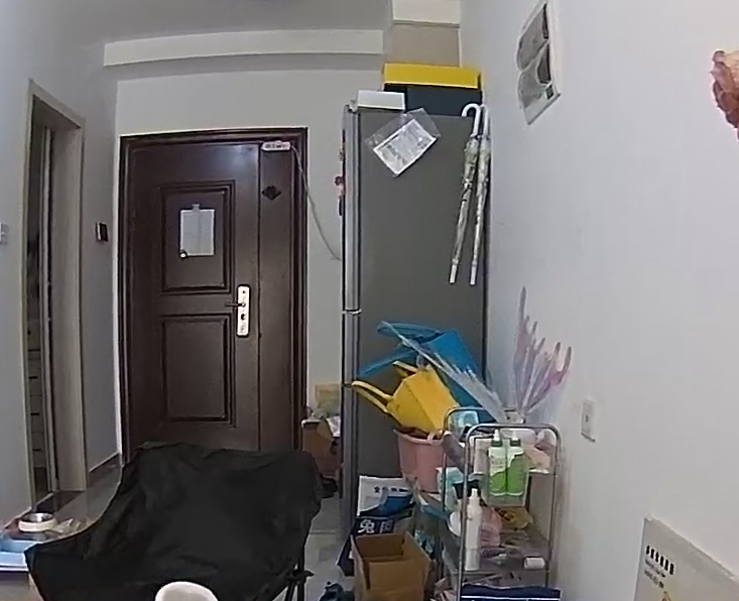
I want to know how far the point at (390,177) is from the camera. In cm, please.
It's roughly 293.1 cm from the lens.
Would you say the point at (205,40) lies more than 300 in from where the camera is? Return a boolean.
false
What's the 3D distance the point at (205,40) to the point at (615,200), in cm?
My estimate is 343.1 cm.
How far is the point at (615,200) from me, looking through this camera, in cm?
Maybe 161.1 cm.
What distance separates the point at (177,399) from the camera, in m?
Approximately 4.528 m.
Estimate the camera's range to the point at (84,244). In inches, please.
155.4 in from the camera.
